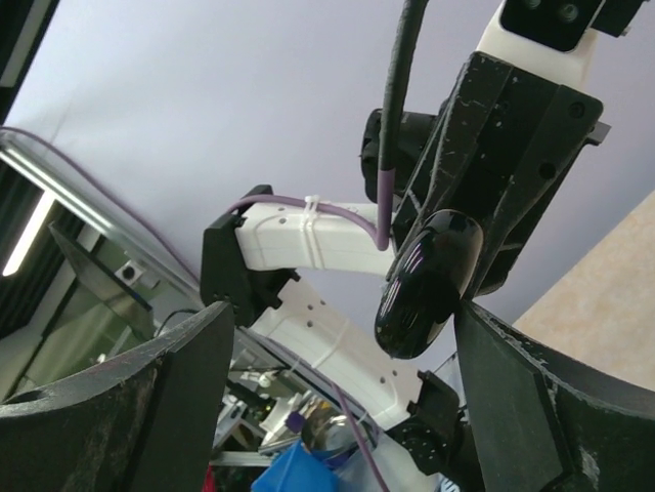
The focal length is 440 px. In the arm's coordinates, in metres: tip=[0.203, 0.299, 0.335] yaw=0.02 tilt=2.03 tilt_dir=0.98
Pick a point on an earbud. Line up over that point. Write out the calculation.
Earbud: at (430, 279)
Going straight down, the gripper lands: below the picture
Gap right in the picture ~ 0.027 m
Gap up in the picture ~ -0.008 m (as if seen from straight overhead; perspective puts the point's pixel above the landing spot)
Picture right, in the arm's axes = (cos(yaw), sin(yaw)) = (cos(0.02), sin(0.02)) = (1.000, 0.020)
Picture up, in the arm's axes = (-sin(yaw), cos(yaw)) = (-0.020, 1.000)
Move = gap right * picture right + gap up * picture up = 0.027 * (1.000, 0.020) + (-0.008) * (-0.020, 1.000) = (0.027, -0.007) m
Goal = tip + move = (0.203, 0.299) + (0.027, -0.007) = (0.230, 0.292) m
Distance to move = sqrt(0.027**2 + (-0.007)**2) = 0.028 m
Lined up before the move (within 0.02 m)? 0.028 >= 0.02, so no
